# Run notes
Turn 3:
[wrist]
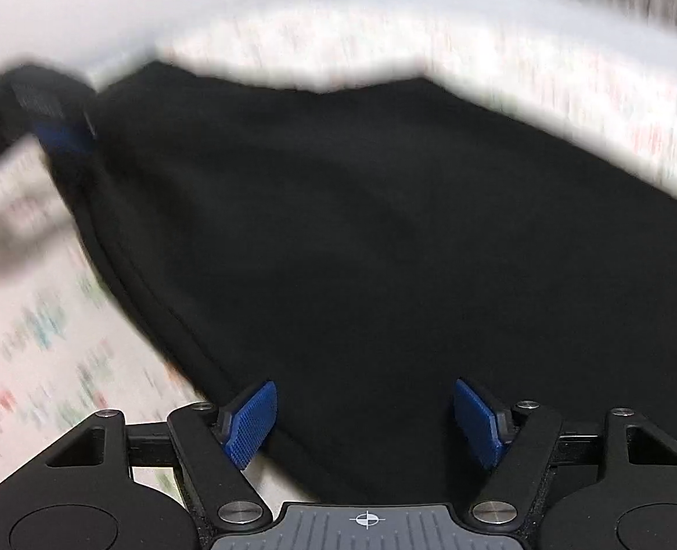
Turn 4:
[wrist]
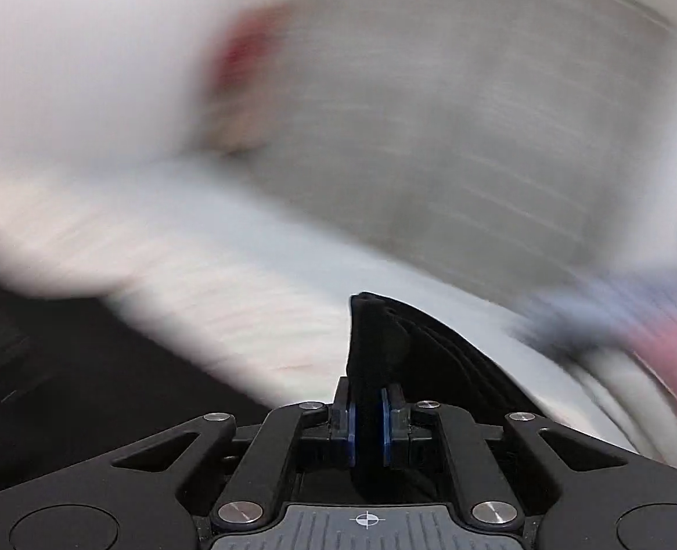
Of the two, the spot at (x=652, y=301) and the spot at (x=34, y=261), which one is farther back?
spot at (x=652, y=301)
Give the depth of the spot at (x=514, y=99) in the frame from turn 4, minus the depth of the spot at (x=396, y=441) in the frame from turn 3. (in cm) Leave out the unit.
195.6
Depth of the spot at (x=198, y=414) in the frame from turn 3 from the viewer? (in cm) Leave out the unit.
9.3
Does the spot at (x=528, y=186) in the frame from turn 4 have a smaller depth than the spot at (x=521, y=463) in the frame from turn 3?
No
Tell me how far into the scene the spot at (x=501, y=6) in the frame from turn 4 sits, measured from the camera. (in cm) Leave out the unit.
200.9
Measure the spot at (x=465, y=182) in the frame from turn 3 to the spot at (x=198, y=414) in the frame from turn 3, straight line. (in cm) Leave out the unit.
20.4
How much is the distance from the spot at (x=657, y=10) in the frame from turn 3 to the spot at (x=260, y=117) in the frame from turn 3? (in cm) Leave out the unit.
207.1
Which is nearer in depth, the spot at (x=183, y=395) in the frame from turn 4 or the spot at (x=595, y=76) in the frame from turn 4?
spot at (x=183, y=395) in the frame from turn 4
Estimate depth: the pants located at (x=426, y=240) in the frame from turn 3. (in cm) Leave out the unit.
21.2
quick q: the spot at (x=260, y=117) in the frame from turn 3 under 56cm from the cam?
Yes
